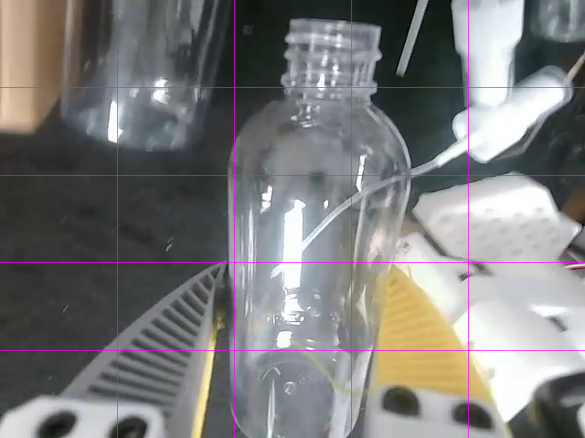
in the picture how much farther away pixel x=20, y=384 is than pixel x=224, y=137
Around 1.8 in

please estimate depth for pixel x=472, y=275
Around 7.5 in

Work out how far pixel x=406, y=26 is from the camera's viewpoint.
Around 6.3 in

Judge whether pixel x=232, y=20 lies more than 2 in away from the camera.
Yep

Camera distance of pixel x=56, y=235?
Around 7.1 in

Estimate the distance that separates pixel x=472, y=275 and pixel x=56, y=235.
Around 7.3 in

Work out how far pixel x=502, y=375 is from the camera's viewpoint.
Around 6.2 in

